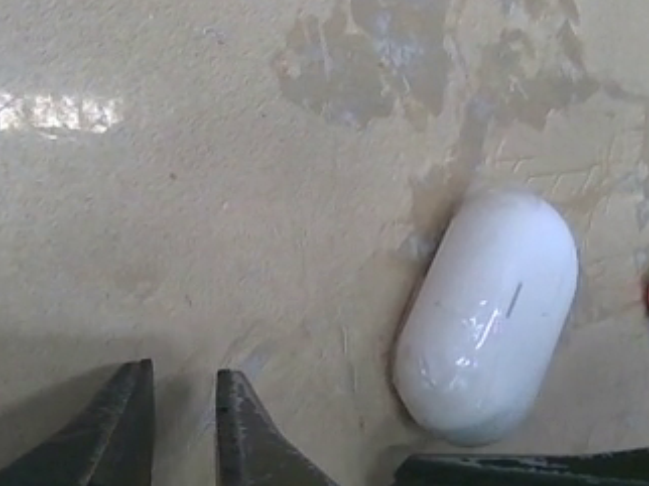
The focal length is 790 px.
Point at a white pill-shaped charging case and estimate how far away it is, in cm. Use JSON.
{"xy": [496, 293], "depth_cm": 18.3}
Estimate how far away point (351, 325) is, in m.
0.187
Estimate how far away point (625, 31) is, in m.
0.262
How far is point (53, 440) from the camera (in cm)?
10.4
